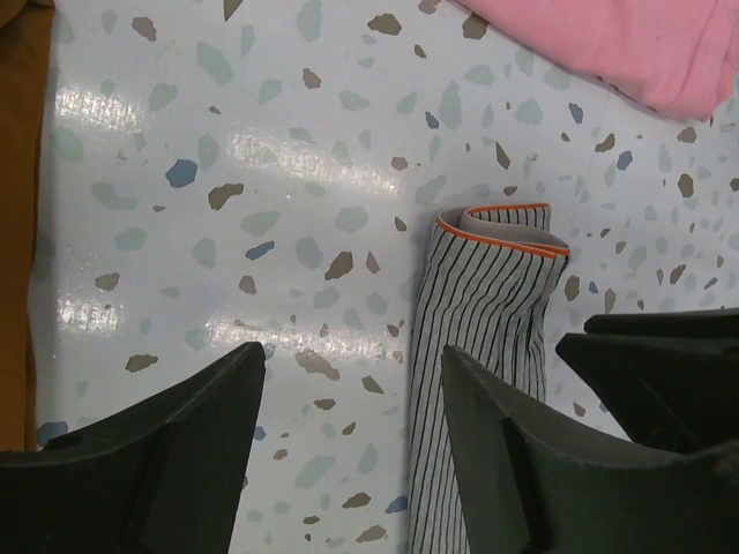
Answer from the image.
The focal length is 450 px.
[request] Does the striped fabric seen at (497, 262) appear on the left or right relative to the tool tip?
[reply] Going by the photo, right.
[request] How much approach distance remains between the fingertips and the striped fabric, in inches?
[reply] 3.7 inches ahead.
